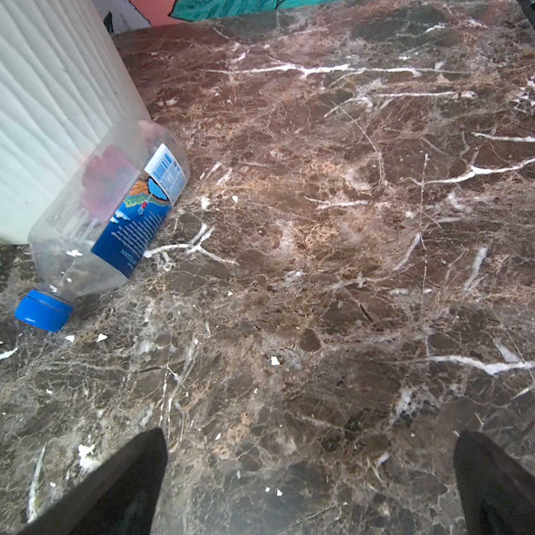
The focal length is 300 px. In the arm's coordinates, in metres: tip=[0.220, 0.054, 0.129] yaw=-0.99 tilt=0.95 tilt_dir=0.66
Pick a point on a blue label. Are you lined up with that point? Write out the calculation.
Blue label: at (134, 225)
Going straight down, the gripper lands at: (324, 446)
Offset right in the picture ≈ -0.151 m
Offset up in the picture ≈ 0.153 m
Picture right, in the arm's axes = (cos(yaw), sin(yaw)) = (cos(-0.99), sin(-0.99)) = (0.549, -0.836)
Picture up, in the arm's axes = (-sin(yaw), cos(yaw)) = (0.836, 0.549)
Move = offset right * picture right + offset up * picture up = -0.151 * (0.549, -0.836) + 0.153 * (0.836, 0.549) = (0.045, 0.210) m
Target = tip + move = (0.220, 0.054) + (0.045, 0.210) = (0.265, 0.264) m
Distance to move = sqrt(0.045^2 + 0.210^2) = 0.215 m
Lined up (within 0.02 m)? 0.215 >= 0.02, so no
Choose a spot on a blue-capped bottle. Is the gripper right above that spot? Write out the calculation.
Blue-capped bottle: at (92, 235)
Going straight down, the gripper lands at: (324, 446)
Offset right in the picture ≈ -0.166 m
Offset up in the picture ≈ 0.132 m
Picture right, in the arm's axes = (cos(yaw), sin(yaw)) = (cos(-0.99), sin(-0.99)) = (0.549, -0.836)
Picture up, in the arm's axes = (-sin(yaw), cos(yaw)) = (0.836, 0.549)
Move = offset right * picture right + offset up * picture up = -0.166 * (0.549, -0.836) + 0.132 * (0.836, 0.549) = (0.019, 0.211) m
Target = tip + move = (0.220, 0.054) + (0.019, 0.211) = (0.239, 0.265) m
Distance to move = sqrt(0.019^2 + 0.211^2) = 0.212 m
Lined up (within 0.02 m)? 0.212 >= 0.02, so no
